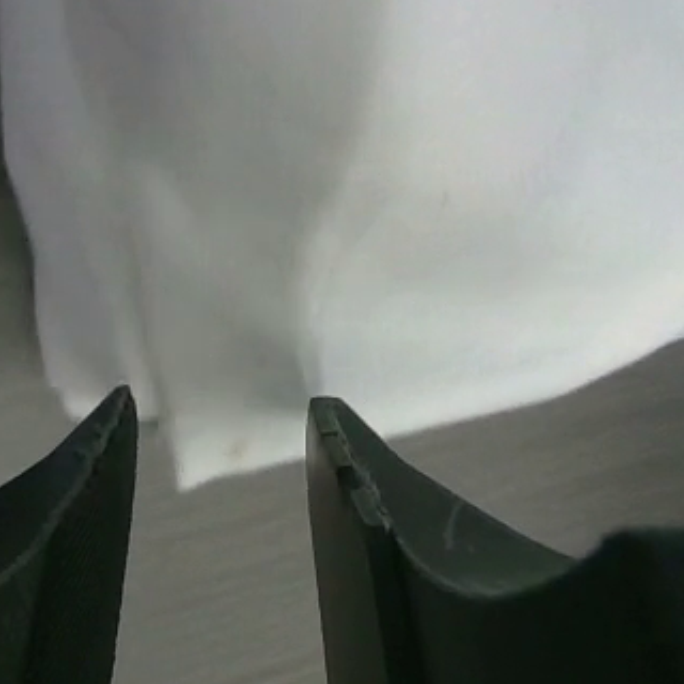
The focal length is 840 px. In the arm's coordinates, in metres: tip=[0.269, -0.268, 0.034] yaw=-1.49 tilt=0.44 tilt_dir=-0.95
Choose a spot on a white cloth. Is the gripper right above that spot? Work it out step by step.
White cloth: at (458, 110)
Spot straight below the gripper: (193, 349)
Error right in the picture ~ 0.049 m
Error up in the picture ~ 0.043 m
Picture right, in the arm's axes = (cos(yaw), sin(yaw)) = (cos(-1.49), sin(-1.49)) = (0.081, -0.997)
Picture up, in the arm's axes = (-sin(yaw), cos(yaw)) = (0.997, 0.081)
Move = error right * picture right + error up * picture up = 0.049 * (0.081, -0.997) + 0.043 * (0.997, 0.081) = (0.047, -0.045) m
Target = tip + move = (0.269, -0.268) + (0.047, -0.045) = (0.316, -0.313) m
Length of the move = sqrt(0.047**2 + (-0.045)**2) = 0.065 m
Lined up (within 0.02 m)? 0.065 >= 0.02, so no
